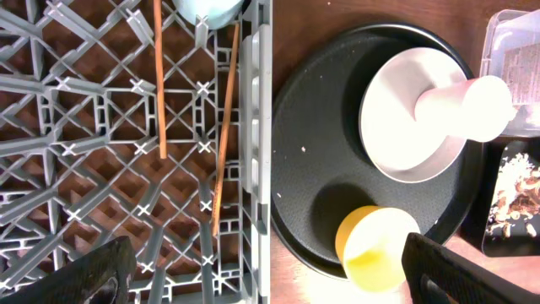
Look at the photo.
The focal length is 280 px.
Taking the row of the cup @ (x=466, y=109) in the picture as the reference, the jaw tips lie below it.
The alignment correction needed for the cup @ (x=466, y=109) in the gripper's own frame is 22.5 cm right and 2.1 cm down.
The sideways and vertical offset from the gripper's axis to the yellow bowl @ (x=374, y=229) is 14.8 cm right and 19.8 cm down.
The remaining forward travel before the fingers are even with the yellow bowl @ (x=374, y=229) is 23.1 cm.
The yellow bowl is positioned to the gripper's right.
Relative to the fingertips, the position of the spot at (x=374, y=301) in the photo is lower.
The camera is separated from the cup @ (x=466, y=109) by 31.2 cm.
